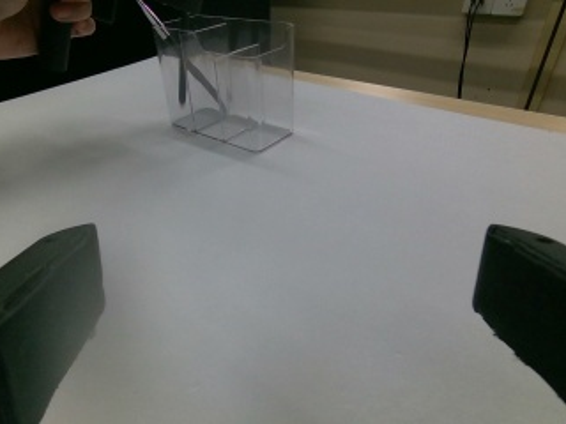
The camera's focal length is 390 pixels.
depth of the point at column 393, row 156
34.0 centimetres
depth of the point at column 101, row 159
35.0 centimetres
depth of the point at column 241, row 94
32.4 centimetres
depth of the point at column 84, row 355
18.1 centimetres
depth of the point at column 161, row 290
21.6 centimetres
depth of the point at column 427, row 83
146.1 centimetres
